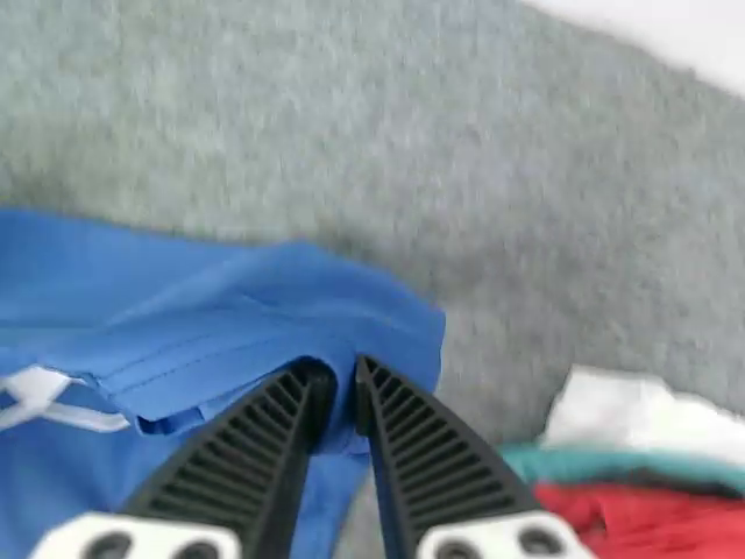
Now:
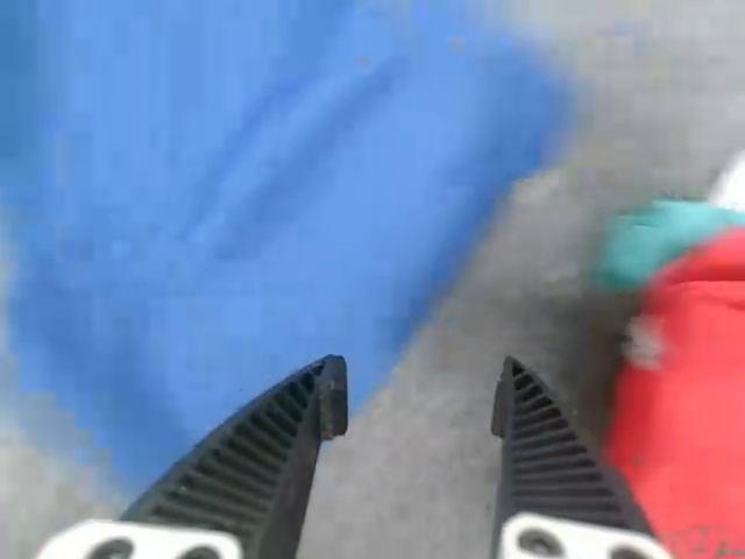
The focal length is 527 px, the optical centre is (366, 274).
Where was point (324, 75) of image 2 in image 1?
hidden
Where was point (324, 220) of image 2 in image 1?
hidden
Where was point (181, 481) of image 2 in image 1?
on the gripper
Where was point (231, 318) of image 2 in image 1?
out of view
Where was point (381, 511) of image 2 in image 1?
out of view
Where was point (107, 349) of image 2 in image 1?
out of view
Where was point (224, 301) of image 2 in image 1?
out of view
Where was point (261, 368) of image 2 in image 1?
out of view
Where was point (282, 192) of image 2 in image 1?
hidden
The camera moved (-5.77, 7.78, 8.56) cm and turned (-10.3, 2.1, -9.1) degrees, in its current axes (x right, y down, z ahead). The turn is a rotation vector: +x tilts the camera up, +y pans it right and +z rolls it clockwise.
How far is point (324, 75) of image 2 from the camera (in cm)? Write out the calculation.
In image 1: hidden, so can't triangulate
Estimated depth ≈ 19.3 cm
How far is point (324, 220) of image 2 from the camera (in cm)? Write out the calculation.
In image 1: hidden, so can't triangulate
Estimated depth ≈ 20.0 cm
